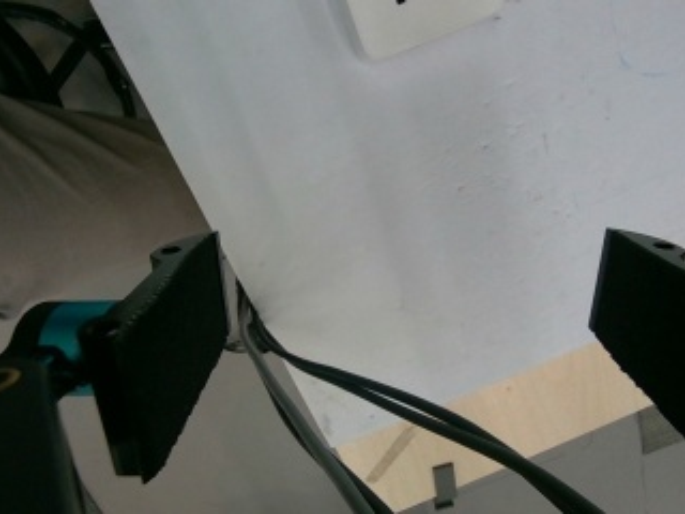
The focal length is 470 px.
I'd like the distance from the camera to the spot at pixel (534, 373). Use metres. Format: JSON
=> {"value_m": 0.410}
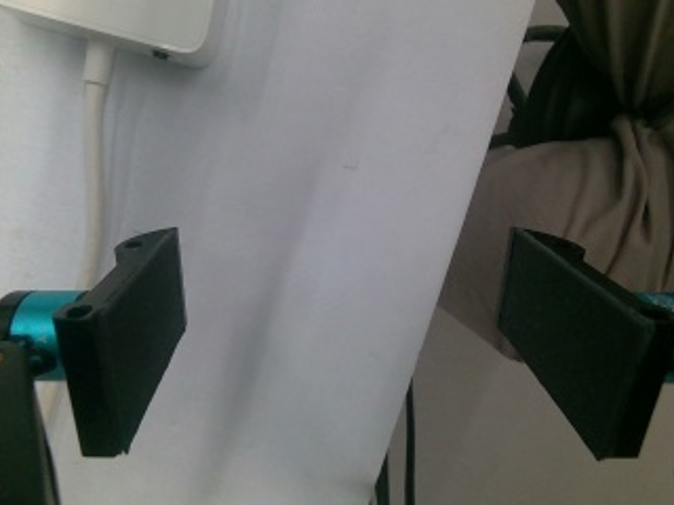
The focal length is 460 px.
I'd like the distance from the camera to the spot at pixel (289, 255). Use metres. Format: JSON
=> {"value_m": 0.220}
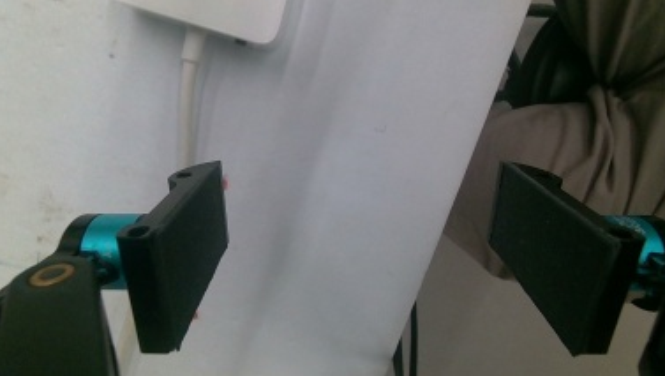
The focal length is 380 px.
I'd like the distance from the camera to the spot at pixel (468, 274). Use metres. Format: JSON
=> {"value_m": 1.052}
